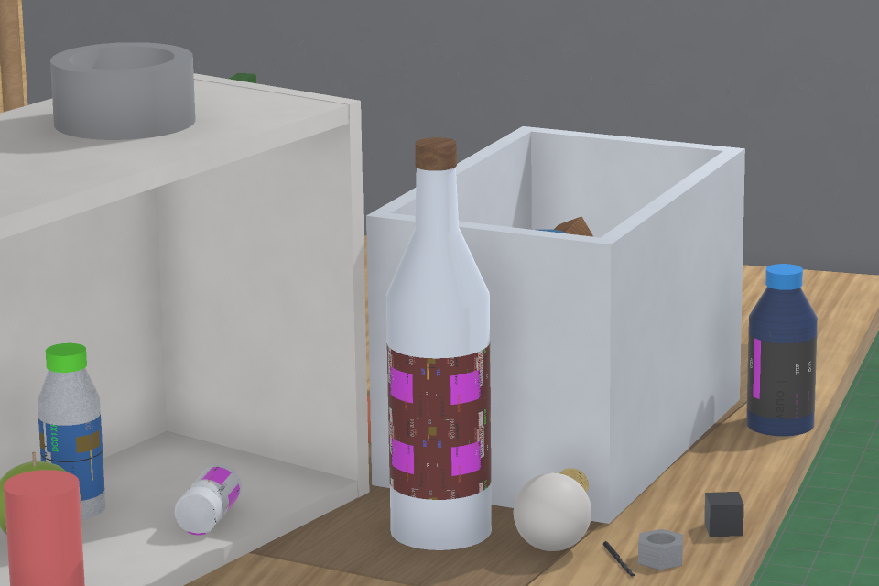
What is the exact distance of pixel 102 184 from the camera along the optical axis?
183.8 cm

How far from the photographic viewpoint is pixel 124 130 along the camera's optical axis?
1950 mm

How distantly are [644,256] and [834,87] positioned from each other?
8.858 feet

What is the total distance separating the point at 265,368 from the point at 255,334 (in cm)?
2.8

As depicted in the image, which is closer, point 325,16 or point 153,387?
point 153,387

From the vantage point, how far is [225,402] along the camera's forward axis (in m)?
2.20

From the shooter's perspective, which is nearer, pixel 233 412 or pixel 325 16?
pixel 233 412

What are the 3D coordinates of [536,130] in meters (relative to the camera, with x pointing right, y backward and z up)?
(0.082, -2.340, 0.138)

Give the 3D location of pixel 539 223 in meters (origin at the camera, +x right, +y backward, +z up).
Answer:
(0.086, -2.358, 0.059)

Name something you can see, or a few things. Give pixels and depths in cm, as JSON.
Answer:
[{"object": "bulb", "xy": [553, 510], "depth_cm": 200.0}]

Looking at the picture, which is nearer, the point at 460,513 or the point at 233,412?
the point at 460,513

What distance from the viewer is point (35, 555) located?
1.88m

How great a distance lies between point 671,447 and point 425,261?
1.048ft

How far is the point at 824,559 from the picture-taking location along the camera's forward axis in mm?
3623

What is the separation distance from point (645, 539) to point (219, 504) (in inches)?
12.40

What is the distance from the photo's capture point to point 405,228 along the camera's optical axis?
6.838 feet

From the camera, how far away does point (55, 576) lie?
1889 millimetres

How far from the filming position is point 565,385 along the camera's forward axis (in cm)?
206.3
